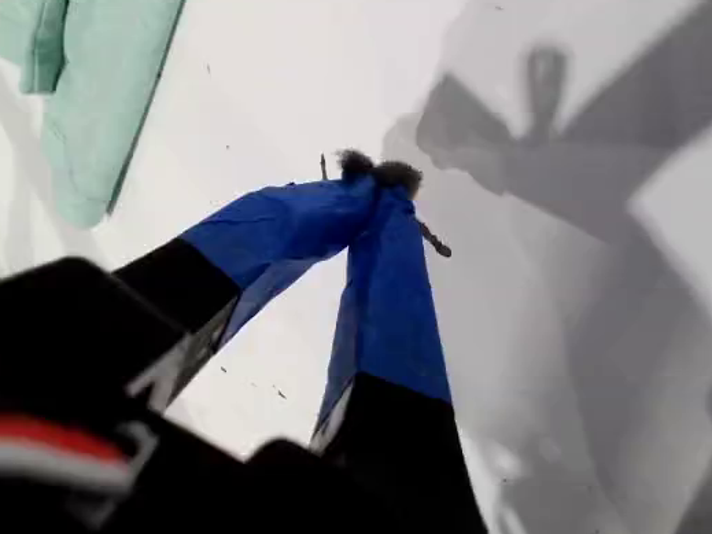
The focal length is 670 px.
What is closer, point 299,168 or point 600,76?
point 600,76

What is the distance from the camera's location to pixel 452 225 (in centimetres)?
18.3

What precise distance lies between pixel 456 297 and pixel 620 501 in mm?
65

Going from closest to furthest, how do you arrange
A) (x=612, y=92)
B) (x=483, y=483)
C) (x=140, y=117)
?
1. (x=612, y=92)
2. (x=483, y=483)
3. (x=140, y=117)

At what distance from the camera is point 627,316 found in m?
0.156

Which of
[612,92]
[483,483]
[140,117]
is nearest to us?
[612,92]

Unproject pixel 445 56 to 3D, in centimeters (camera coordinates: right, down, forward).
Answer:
(2.3, -5.3, 16.9)

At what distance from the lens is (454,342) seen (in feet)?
0.635

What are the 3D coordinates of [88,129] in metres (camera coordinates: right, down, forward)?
(-0.119, -0.061, 0.300)

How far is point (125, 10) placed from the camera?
0.251m

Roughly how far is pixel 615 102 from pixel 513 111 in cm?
2.5

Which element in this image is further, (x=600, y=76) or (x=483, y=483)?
(x=483, y=483)

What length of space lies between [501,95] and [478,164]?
1.9 centimetres

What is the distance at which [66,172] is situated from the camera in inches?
12.95

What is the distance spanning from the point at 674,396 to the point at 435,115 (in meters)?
0.089

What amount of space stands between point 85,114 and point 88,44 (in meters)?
0.033

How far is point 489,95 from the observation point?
0.537ft

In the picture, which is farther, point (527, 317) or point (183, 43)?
point (183, 43)

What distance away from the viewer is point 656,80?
13.7 centimetres

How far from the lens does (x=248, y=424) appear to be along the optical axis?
11.08 inches

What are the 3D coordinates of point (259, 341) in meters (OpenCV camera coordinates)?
(-0.037, 0.029, 0.261)

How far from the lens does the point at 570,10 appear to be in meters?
0.145

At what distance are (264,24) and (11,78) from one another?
0.218 meters
